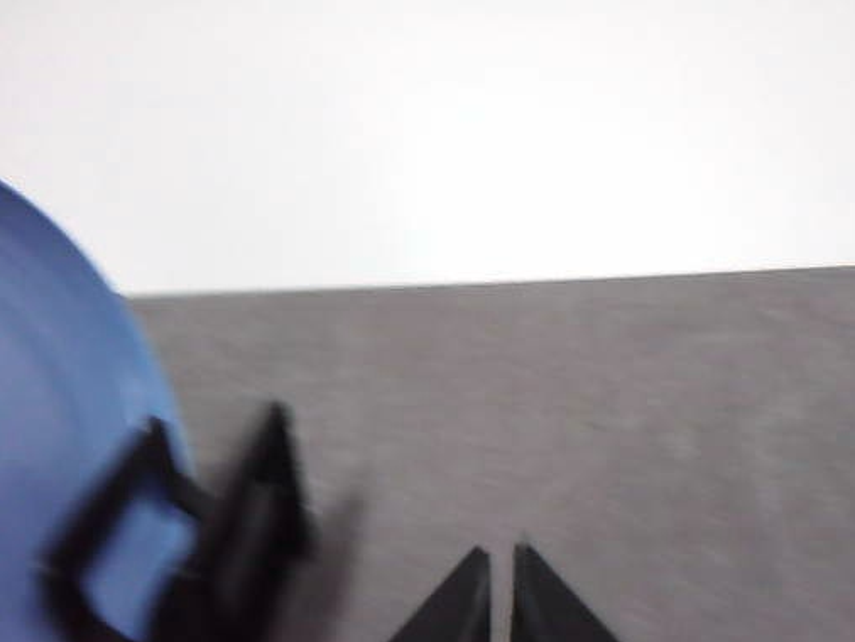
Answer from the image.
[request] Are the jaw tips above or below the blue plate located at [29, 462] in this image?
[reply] Below
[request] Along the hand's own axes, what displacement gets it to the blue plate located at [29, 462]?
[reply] 19cm left, 7cm down, 17cm forward
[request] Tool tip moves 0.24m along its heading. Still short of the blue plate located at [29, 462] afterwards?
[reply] No
